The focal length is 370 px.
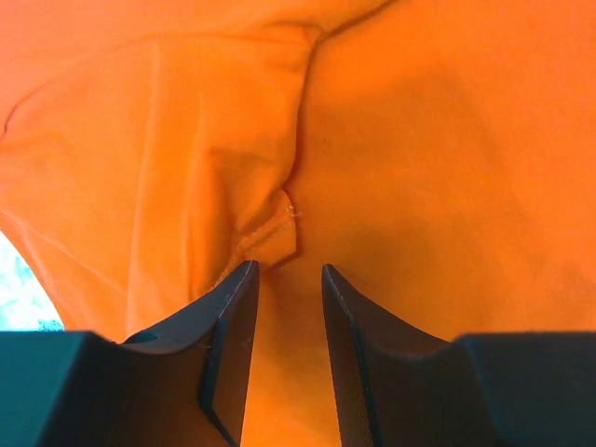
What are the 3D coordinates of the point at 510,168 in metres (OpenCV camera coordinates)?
(0.072, -0.019, 0.119)

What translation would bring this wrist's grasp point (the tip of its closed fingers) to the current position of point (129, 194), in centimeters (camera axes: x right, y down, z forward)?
(-7.5, -3.3, 2.2)

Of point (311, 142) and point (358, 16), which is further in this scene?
point (311, 142)

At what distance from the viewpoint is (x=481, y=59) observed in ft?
0.365

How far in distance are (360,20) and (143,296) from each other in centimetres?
13.5

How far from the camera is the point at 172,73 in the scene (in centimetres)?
13.5

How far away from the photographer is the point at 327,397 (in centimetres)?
17.8

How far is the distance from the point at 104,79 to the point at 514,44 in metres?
0.154

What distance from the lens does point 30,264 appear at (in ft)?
0.749

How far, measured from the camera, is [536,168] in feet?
0.381

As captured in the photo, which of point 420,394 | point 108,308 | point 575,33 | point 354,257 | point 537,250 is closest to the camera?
point 420,394

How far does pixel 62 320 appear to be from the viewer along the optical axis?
23.3 cm

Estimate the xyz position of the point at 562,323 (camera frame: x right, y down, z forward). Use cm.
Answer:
(9.7, 3.4, 12.9)

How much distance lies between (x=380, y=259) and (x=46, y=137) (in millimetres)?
169

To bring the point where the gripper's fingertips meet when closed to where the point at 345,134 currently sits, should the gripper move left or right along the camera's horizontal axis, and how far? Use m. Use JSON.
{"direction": "right", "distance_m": 0.021}

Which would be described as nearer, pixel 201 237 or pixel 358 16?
pixel 358 16

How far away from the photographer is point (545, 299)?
0.420ft

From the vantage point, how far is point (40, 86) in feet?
0.538

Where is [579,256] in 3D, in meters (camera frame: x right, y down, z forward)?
(0.096, 0.010, 0.120)

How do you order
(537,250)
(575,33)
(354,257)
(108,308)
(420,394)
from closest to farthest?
(420,394) → (575,33) → (537,250) → (354,257) → (108,308)

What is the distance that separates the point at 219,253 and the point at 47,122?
0.361 ft

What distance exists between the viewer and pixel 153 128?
0.143m

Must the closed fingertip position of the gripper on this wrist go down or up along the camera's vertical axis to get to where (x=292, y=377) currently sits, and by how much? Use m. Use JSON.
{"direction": "down", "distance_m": 0.057}

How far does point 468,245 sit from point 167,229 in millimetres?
116

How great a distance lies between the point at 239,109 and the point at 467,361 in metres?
0.116

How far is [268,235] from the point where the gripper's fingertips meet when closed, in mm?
17

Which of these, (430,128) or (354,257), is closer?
(430,128)
